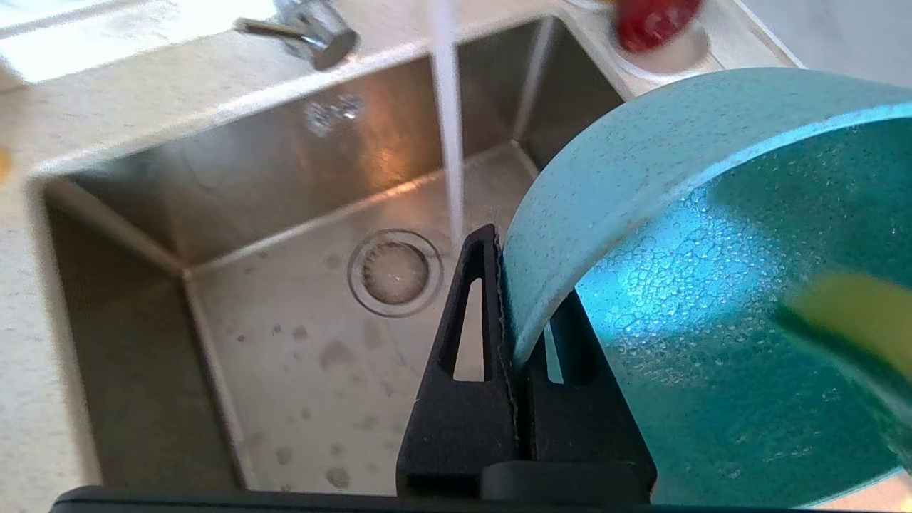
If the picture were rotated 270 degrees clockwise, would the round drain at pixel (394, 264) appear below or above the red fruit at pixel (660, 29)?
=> below
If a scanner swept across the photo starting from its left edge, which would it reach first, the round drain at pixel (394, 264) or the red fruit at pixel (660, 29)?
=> the round drain
